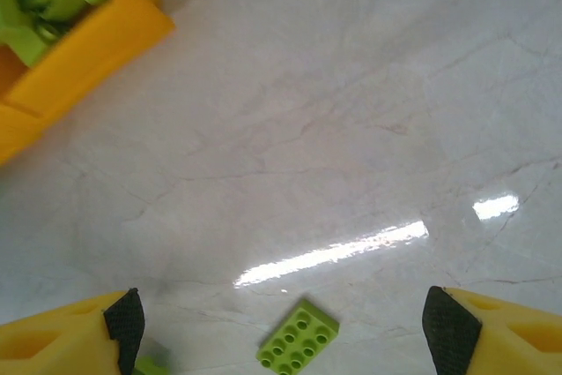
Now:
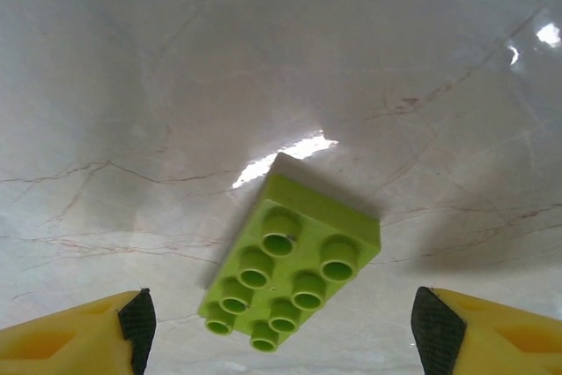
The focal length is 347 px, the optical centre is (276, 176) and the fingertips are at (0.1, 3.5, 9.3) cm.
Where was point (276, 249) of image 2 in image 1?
[300, 327]
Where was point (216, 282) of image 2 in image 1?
[270, 341]
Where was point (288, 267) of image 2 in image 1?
[303, 336]
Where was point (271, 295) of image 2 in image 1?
[292, 350]
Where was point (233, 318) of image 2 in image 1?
[274, 359]
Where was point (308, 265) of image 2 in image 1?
[311, 337]
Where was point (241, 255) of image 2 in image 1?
[285, 328]
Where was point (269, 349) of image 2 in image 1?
out of view
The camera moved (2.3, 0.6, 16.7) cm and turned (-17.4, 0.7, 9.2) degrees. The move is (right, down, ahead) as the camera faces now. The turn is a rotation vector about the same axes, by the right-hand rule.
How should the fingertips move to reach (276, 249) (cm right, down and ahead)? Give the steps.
Match in image 1: (300, 327)
Lens distortion: small
Without the rotation = (300, 327) rotated by (17.4, -0.7, -9.2) degrees = (308, 209)
Parallax in y = 209 - 249 = -40 px
Pixels from centre = 209 - 176 = 33 px
Depth = (focal length × move down - pixels from centre × move ahead) / parallax = (347 × 0.6 - 33 × 16.7) / (-40) = (208.2 - 551.1) / (-40) = -342.9 / (-40) = 8.6 cm
Right of the camera = (x - centre x) × depth / focal length = (276 - 276) × 8.6 / 347 = 0.0 cm
Down from the camera = (y - centre y) × depth / focal length = (249 - 176) × 8.6 / 347 = 1.8 cm
Offset = (right, down, depth) - fingertips = (0.0, 1.8, 8.6) - (0.1, 3.5, 9.3) = (-0.1, -1.7, -0.7) cm
Between the fingers? no
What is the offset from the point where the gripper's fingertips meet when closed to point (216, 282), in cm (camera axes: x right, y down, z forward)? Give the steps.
Match in image 1: (270, 341)
Lens distortion: small
Without the rotation = (270, 341) rotated by (17.4, -0.7, -9.2) degrees = (283, 225)
Parallax in x = 283 - 216 = 67 px
Pixels from centre = 283 - 276 = 7 px
Depth = (focal length × move right - pixels from centre × move ahead) / parallax = (347 × 2.3 - 7 × 16.7) / 67 = (798.1 - 116.9) / 67 = 681.2 / 67 = 10.2 cm
Right of the camera = (x - centre x) × depth / focal length = (216 - 276) × 10.2 / 347 = -1.8 cm
Down from the camera = (y - centre y) × depth / focal length = (282 - 176) × 10.2 / 347 = 3.1 cm
Offset = (right, down, depth) - fingertips = (-1.8, 3.1, 10.2) - (0.1, 3.5, 9.3) = (-1.9, -0.4, 0.9) cm
Between the fingers? maybe
